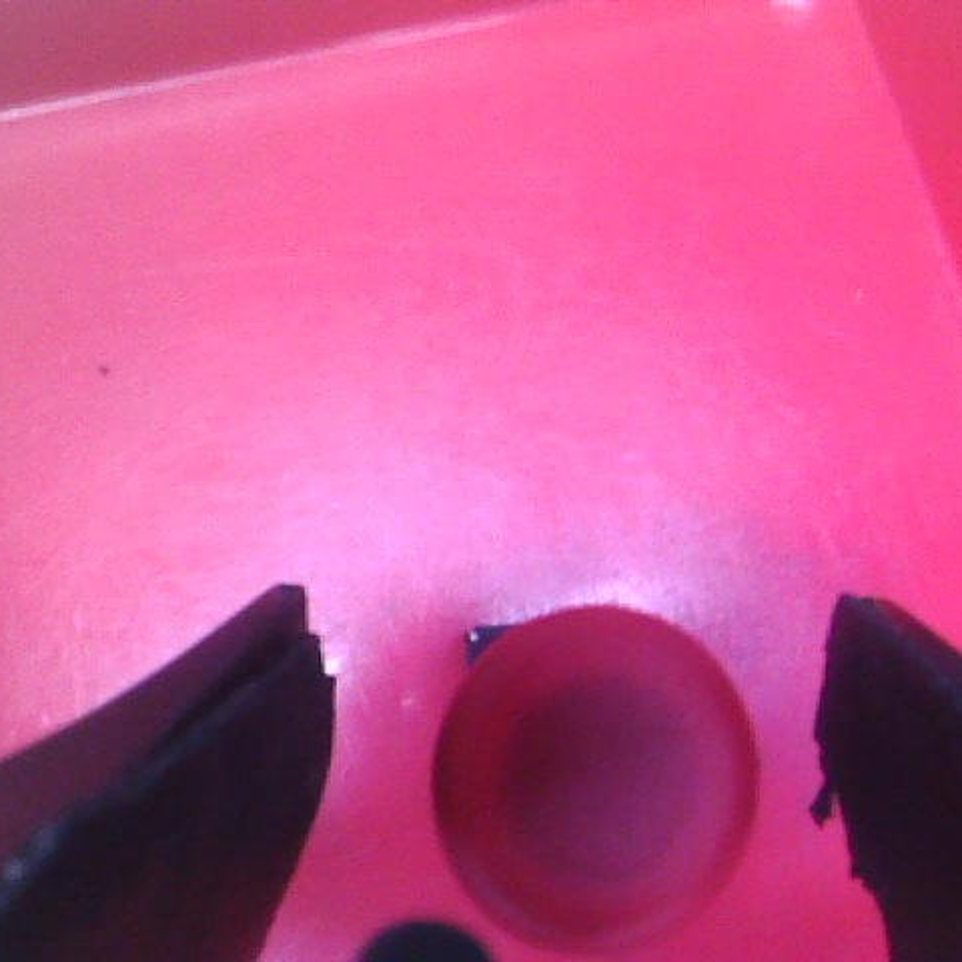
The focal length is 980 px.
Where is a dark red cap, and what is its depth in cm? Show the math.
Position in the image: (600, 782)
Opposite edges: (433, 780), (758, 780)
Size in pixels = 758 - 433 = 325 px
True size ≈ 4.0 cm
Depth = focal length * true size / size in pixels = 980 * 4.0 / 325 = 12.1 cm
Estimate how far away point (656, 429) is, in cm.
20.3
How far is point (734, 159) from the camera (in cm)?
21.8
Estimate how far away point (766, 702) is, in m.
0.193
